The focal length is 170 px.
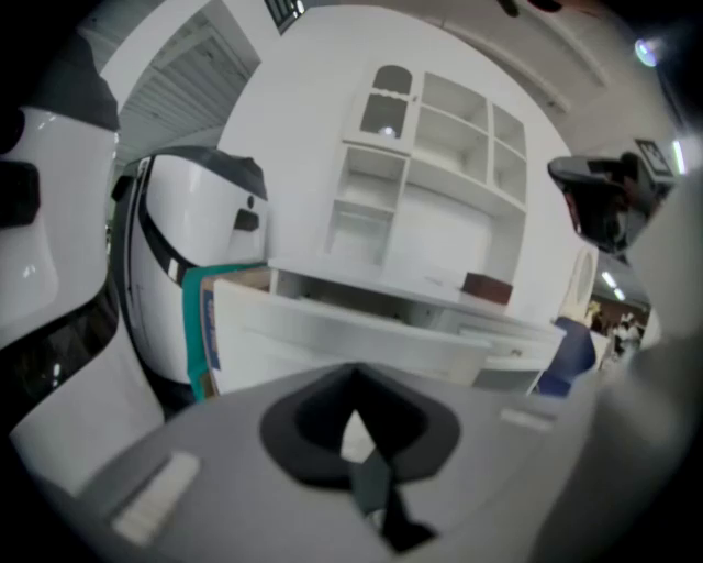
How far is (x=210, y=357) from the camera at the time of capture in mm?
356

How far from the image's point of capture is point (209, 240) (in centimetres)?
39.7

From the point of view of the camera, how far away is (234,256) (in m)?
0.512

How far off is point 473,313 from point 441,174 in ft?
2.114

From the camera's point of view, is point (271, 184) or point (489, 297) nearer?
point (489, 297)

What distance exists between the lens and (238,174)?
0.437 metres

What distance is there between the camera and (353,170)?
0.791m

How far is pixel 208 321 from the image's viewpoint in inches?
12.96

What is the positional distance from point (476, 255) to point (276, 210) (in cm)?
121.1

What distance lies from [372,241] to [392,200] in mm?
234

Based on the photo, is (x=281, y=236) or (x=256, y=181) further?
(x=281, y=236)

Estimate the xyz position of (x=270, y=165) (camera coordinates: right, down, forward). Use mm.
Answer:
(-489, -696, 806)

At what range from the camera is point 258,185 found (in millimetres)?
565

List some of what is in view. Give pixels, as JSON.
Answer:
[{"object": "open drawer", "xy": [353, 330]}]

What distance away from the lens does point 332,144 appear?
76.5 cm

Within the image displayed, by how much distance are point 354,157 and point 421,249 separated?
57.9cm

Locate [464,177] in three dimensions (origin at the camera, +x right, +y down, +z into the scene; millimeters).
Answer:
(487, -459, 573)

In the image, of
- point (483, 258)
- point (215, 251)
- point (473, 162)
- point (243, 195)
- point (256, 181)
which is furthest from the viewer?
point (483, 258)
